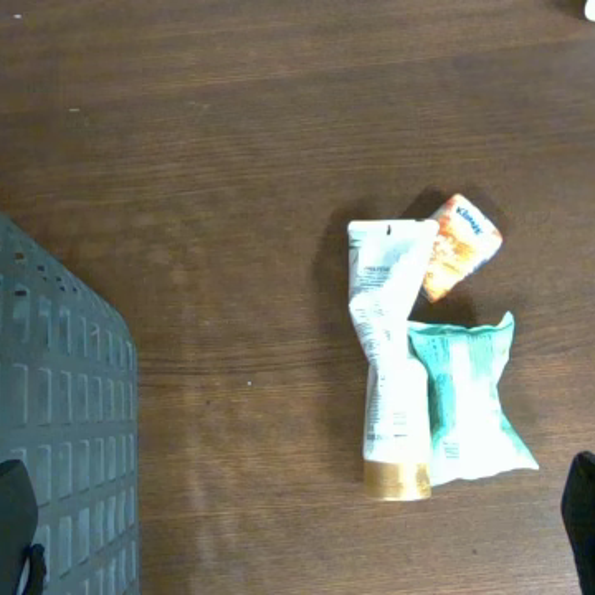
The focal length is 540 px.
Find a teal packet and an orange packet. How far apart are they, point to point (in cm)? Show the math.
Teal packet: at (463, 354), depth ≈ 38.2 cm
Orange packet: at (468, 245), depth ≈ 41.8 cm
Offset across the image ≈ 8.3 cm
Depth offset = 41.8 - 38.2 = 3.6 cm
Total distance = √(offset across the image² + depth offset²) = √(8.3² + 3.6²) = 9.0 cm
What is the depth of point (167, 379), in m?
0.443
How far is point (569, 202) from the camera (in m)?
0.446
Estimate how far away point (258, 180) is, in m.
0.474
